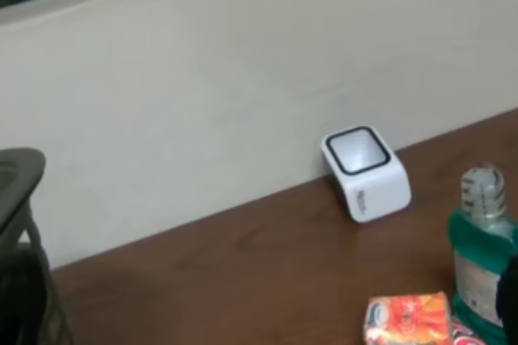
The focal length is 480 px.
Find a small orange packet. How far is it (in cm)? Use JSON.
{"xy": [405, 331], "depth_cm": 40.9}
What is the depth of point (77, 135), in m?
0.667
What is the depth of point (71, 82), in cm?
64.6
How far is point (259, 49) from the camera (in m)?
0.692
